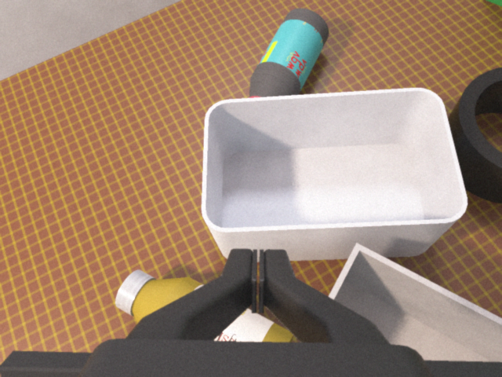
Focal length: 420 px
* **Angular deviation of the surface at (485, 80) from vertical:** 90 deg
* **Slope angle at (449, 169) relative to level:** 90 deg
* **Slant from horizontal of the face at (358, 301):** 0 deg
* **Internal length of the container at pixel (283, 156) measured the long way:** 16.3 cm
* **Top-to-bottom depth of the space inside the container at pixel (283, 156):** 7.3 cm
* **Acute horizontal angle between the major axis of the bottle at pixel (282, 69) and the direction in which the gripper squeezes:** 65 deg
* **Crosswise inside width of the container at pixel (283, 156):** 9.7 cm
